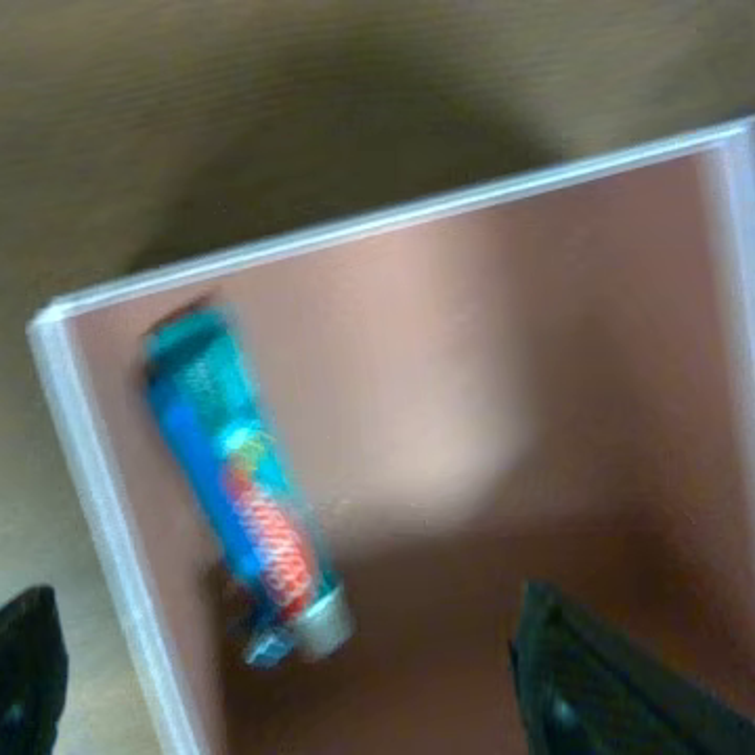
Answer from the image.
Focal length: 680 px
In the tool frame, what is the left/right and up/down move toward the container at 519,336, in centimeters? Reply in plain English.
The alignment correction needed for the container at 519,336 in the tool frame is 9.1cm right and 3.4cm down.
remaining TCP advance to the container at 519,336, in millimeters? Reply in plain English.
The approach depth from the fingertips to the container at 519,336 is about 185mm.
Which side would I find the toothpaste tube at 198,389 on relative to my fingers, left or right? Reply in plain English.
Aligning the TCP with the toothpaste tube at 198,389 requires a shift to the left.
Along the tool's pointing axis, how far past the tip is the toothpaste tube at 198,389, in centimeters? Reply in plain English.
The forward offset of the toothpaste tube at 198,389 from the gripper's fingertips along the gripper's axis is 16.1cm.
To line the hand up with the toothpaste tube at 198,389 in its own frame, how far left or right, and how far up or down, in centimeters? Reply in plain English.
In the tool frame, pointing the fingers straight at the toothpaste tube at 198,389 calls for a shift of 3.7cm left and 4.6cm down.
